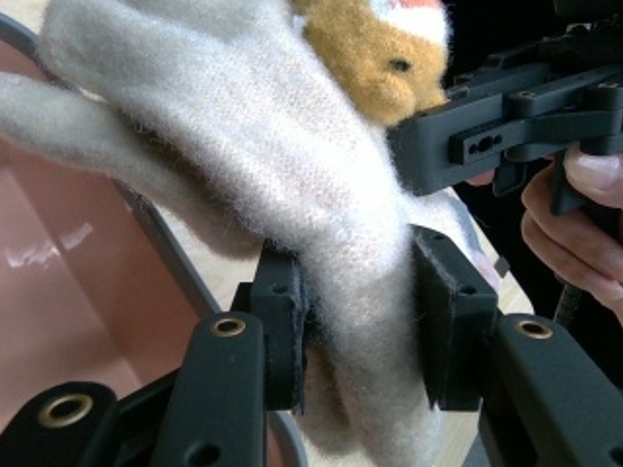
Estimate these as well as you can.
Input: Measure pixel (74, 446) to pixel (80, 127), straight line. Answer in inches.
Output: Approximately 2.5 inches
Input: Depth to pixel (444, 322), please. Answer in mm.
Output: Approximately 75 millimetres
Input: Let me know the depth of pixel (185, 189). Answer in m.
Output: Approximately 0.091 metres
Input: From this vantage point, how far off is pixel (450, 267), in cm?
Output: Approximately 8.0 centimetres
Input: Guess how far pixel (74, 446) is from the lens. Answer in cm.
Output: Approximately 4.7 centimetres
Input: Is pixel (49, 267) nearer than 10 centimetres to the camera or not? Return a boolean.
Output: False
